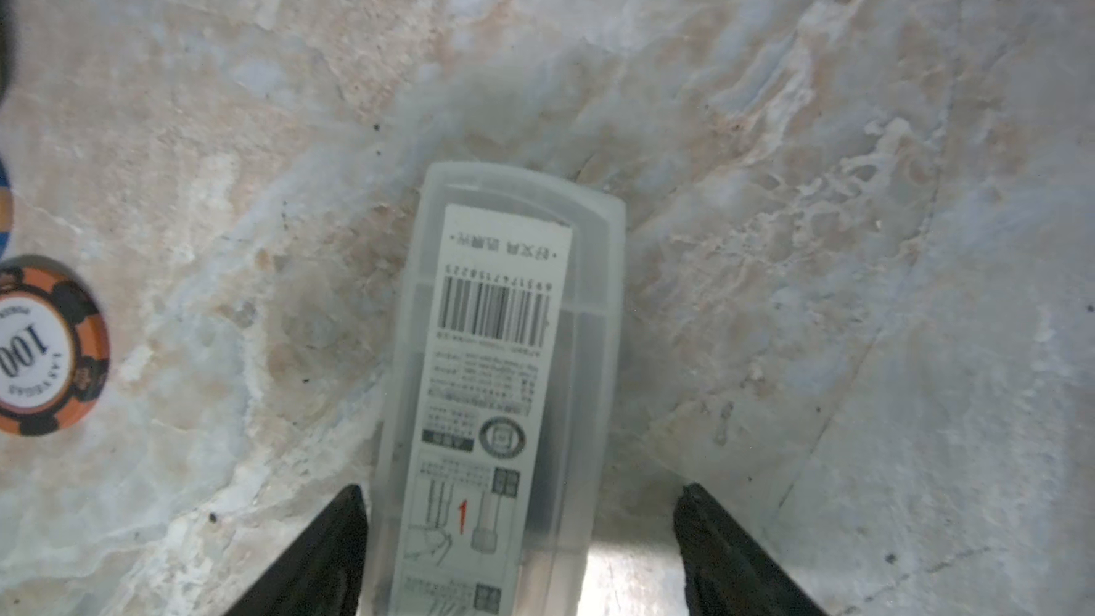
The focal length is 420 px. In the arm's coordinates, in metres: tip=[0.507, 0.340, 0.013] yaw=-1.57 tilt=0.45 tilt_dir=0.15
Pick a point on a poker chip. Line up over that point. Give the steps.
Poker chip: at (28, 325)
Where the gripper would land: (514, 510)
Offset right in the image ≈ -0.121 m
Offset up in the image ≈ 0.037 m
Image right, in the arm's axes = (cos(yaw), sin(yaw)) = (cos(-1.57), sin(-1.57)) = (0.001, -1.000)
Image up, in the arm's axes = (-sin(yaw), cos(yaw)) = (1.000, 0.001)
Move = offset right × image right + offset up × image up = -0.121 × (0.001, -1.000) + 0.037 × (1.000, 0.001) = (0.037, 0.121) m
New position = tip + move = (0.507, 0.340) + (0.037, 0.121) = (0.544, 0.461) m
Distance to move = √(0.037² + 0.121²) = 0.127 m
Lined up before the move (within 0.02 m)? 0.127 ≥ 0.02, so no
